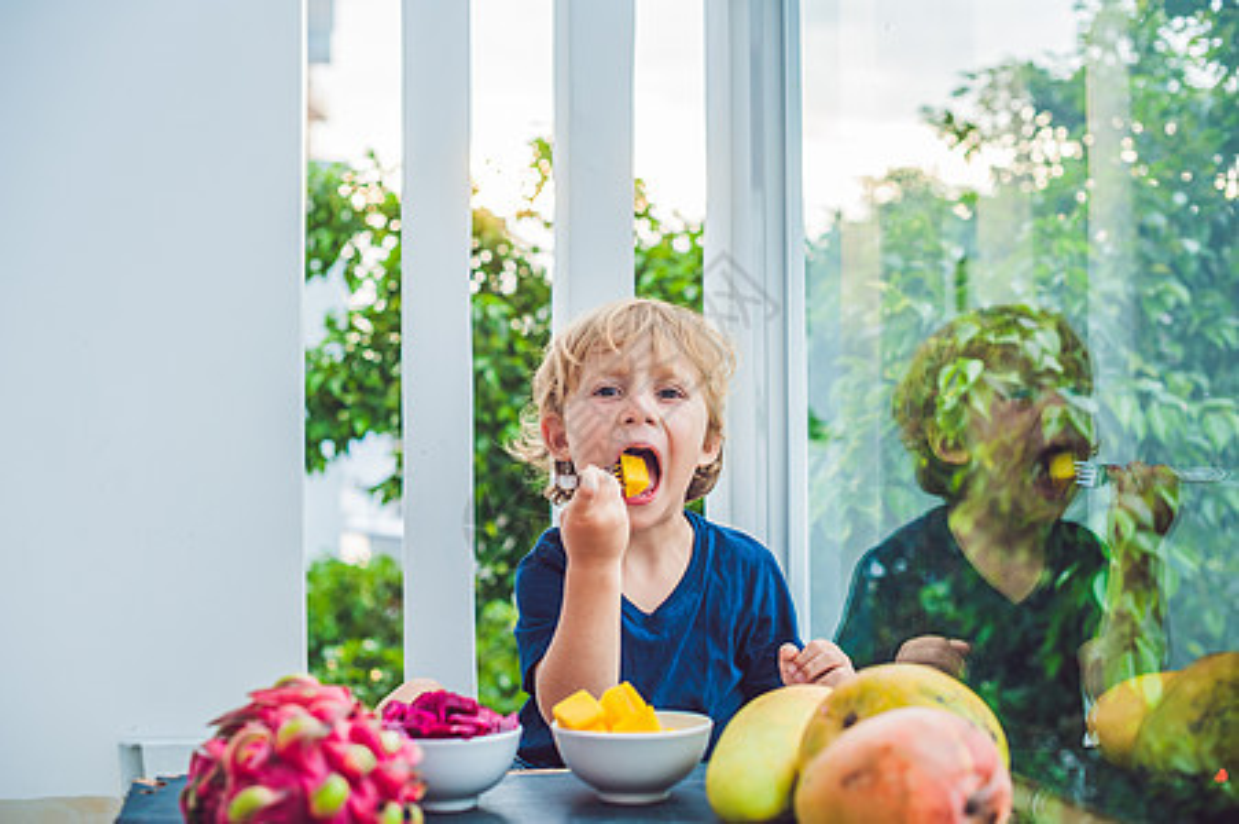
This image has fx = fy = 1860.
The whole mango at <896, 696> is at a depth of 1.15 m.
The depth of the white bowl at <635, 756> is 1.23 m.
Measured point to point, the blue t-shirt at <674, 635> and the whole mango at <896, 696> are 0.74 m apart.
The range from the camera to the blue t-shirt at <674, 635> is 1.88 m.
From the viewpoint of this photo, point <589, 443> is 1.93 m away.
The distance between the camera and point <427, 429> comes out to 2.10 m.
From the viewpoint of this photo, point <218, 416> is 2.14 m away.
The camera is separated from point <438, 624> by 2.10 m.
